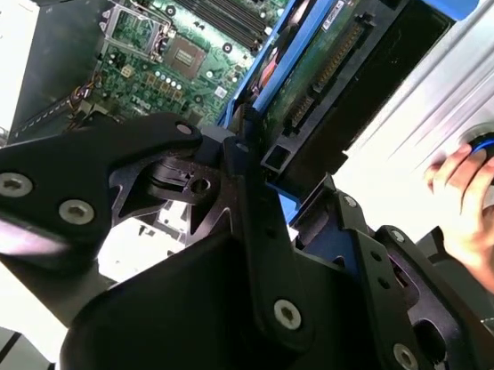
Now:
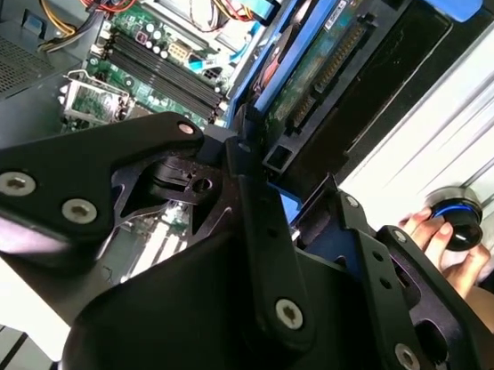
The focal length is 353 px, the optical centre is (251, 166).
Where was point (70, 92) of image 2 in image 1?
[112, 18]
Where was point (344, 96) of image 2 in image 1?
moved
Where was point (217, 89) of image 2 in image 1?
[262, 14]
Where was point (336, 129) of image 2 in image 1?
moved
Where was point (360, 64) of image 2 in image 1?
moved
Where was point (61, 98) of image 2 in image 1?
[103, 24]
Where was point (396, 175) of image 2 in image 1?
[434, 112]
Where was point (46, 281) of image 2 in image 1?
on the gripper
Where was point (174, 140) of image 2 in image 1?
on the gripper
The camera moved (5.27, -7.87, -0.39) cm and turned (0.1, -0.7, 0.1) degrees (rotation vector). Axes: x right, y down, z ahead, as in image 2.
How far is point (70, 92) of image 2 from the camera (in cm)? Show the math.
Match in image 1: (112, 18)
Lens distortion: small
Without the rotation = (112, 18) rotated by (-0.1, 0.7, -0.1) degrees = (117, 20)
Parallax in y = 20 - 92 = -72 px
Pixels from centre = 20 - 166 = -146 px
Depth = (focal length * move down - pixels from centre * move ahead) / parallax = (353 * (-7.87) - (-146) * (-0.39)) / (-72) = (-2778.11 - 56.94) / (-72) = -2835.05 / (-72) = 39.4 cm
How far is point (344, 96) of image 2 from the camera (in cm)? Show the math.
Match in image 1: it moved, so can't triangulate
Depth by eye ~ 12.1 cm
